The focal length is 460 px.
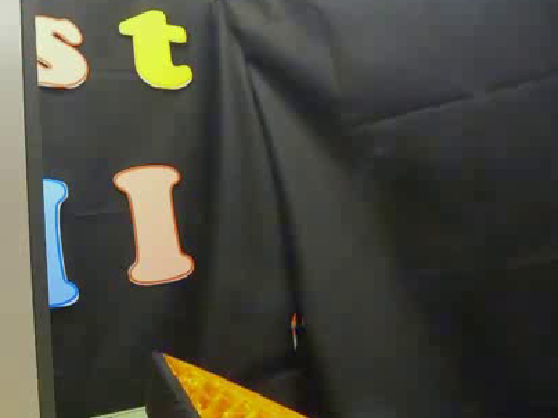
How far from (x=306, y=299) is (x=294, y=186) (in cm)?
29.3

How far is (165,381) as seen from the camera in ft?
0.432

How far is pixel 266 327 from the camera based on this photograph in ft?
3.527

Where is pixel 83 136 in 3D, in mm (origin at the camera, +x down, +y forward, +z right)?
(-194, 936, -447)

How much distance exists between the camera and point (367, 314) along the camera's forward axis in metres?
0.926

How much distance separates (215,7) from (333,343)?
3.643 ft

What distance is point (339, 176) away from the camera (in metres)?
0.996

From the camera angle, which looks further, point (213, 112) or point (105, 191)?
point (213, 112)

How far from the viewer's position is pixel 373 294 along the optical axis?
3.038ft

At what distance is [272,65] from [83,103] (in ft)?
1.645

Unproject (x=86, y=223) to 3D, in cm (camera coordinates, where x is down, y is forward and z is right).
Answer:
(3.9, 90.8, -42.3)

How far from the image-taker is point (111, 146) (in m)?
0.976

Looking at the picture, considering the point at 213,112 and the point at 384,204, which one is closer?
the point at 384,204

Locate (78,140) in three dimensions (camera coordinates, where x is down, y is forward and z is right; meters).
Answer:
(-0.182, 0.926, -0.457)

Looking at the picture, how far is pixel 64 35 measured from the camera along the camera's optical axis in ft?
3.072

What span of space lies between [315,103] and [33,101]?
77.0 centimetres

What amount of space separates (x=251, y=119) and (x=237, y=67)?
0.193 metres

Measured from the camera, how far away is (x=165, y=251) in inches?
40.09

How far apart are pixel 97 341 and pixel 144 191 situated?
1.351 feet

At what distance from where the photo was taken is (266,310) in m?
1.077
